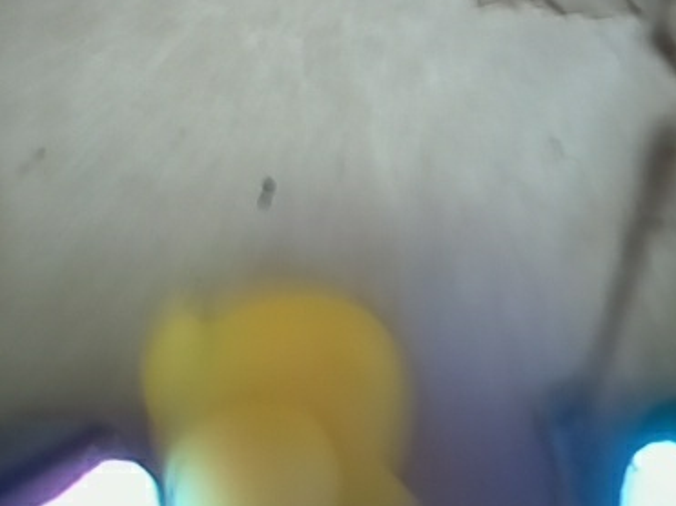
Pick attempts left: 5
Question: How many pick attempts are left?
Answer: There are 5 pick attempts left.

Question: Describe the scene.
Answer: A blurry, rounded yellow object sits at the bottom of the view in front of a pale grey, marked surface. Bright white glows with purple and blue edges show in the lower corners, and a dark line runs down the right side.

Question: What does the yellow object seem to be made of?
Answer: It looks like smooth plastic or rubber, though it's too blurry to be certain.

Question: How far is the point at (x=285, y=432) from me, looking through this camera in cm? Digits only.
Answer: 6.8

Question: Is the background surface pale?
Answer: Yes, it's pale grey.

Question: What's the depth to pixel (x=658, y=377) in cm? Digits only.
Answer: 7.9

